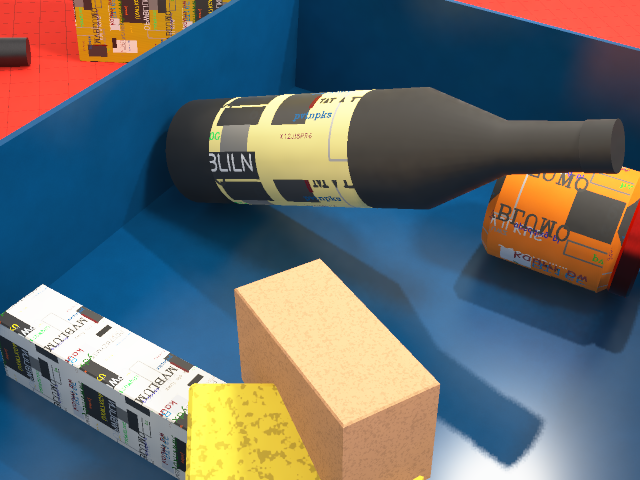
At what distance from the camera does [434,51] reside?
2.318 feet

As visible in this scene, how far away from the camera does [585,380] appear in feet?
1.724

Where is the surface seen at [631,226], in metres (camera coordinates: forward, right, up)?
(0.536, 0.195, 0.008)

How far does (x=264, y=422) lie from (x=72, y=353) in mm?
130

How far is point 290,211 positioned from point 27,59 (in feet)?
1.047

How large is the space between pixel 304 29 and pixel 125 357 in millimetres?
401

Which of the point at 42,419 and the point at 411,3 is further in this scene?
the point at 411,3

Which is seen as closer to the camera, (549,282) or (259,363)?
(259,363)

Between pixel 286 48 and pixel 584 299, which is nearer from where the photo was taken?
pixel 584 299

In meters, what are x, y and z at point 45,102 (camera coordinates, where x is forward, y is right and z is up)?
(0.749, -0.240, 0.120)

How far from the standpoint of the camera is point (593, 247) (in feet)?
1.778

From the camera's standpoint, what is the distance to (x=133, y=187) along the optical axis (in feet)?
2.004

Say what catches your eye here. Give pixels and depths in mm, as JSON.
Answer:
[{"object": "box", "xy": [338, 375], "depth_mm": 354}, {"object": "jar", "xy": [569, 227], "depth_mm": 545}]

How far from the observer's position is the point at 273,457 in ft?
1.237

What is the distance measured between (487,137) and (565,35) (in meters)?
0.203

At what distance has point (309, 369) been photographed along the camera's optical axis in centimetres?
35.7

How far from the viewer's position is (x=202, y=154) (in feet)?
1.917

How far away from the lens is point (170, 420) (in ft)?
1.390
